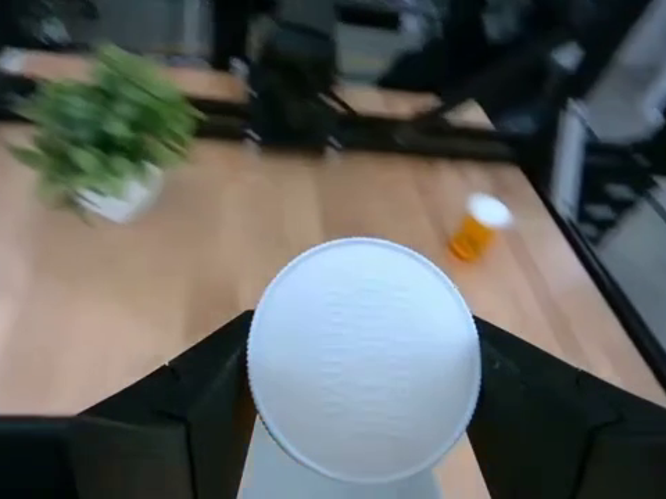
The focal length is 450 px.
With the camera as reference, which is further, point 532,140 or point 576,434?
point 532,140

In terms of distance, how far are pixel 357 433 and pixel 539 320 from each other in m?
0.48

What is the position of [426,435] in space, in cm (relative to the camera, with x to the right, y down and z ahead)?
(1.9, 3.8, 9.2)

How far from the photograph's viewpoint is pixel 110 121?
0.36m

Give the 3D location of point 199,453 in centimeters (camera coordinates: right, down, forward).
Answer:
(-2.0, 3.0, 6.3)

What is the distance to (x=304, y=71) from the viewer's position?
526 mm

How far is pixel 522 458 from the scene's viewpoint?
7.5 centimetres

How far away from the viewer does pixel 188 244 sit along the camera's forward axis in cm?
45.9

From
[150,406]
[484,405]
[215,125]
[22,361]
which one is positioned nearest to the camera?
[150,406]

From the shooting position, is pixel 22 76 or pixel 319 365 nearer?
pixel 319 365

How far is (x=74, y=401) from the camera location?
0.33 metres

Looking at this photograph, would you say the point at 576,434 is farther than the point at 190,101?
No

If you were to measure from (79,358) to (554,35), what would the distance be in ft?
2.05

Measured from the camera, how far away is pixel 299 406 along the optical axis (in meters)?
0.09

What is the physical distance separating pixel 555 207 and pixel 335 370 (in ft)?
2.10

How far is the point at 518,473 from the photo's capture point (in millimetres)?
76

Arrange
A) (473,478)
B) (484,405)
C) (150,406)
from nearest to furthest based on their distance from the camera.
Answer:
(150,406), (484,405), (473,478)

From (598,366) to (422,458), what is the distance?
19.09 inches

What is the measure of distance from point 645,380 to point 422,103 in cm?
52.2

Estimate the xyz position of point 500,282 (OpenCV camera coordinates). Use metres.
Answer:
(0.195, 0.038, 0.539)

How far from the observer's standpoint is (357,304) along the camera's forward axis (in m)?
0.10

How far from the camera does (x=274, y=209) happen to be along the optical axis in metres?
0.53

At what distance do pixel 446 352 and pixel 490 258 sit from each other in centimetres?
49.6
